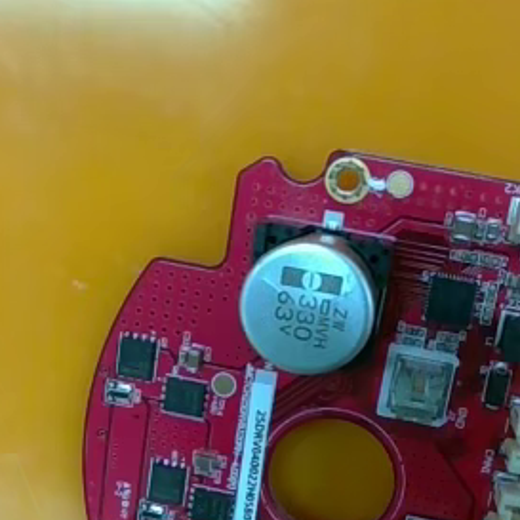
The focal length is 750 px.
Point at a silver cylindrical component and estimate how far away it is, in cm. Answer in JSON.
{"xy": [313, 303], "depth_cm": 9.1}
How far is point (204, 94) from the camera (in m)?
0.10
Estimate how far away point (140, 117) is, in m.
0.10
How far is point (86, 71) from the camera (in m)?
0.10
